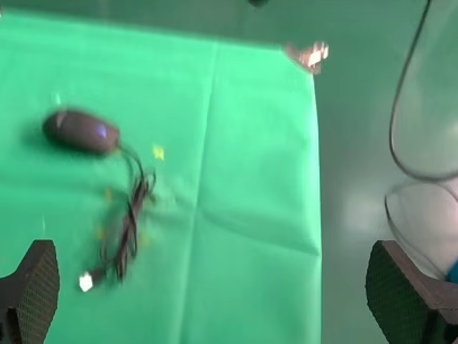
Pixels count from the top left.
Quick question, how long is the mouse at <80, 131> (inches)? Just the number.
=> 3.7
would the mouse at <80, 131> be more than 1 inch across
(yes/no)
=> Yes.
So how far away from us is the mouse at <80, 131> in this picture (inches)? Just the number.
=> 23.6
